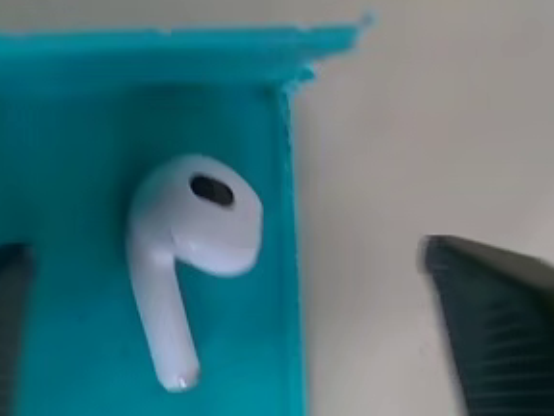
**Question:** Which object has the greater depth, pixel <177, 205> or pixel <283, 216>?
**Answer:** pixel <283, 216>

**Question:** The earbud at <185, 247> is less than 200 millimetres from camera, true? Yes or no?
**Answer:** Yes

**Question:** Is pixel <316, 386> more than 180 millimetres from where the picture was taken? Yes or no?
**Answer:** No

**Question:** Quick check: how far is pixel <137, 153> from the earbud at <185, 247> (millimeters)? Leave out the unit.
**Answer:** 20

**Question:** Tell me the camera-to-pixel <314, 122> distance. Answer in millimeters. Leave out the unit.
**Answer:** 136

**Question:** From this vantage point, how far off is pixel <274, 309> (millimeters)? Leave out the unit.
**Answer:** 132

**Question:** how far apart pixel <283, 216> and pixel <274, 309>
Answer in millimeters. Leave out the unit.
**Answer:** 16

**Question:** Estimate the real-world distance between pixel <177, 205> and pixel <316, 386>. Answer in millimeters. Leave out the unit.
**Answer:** 48

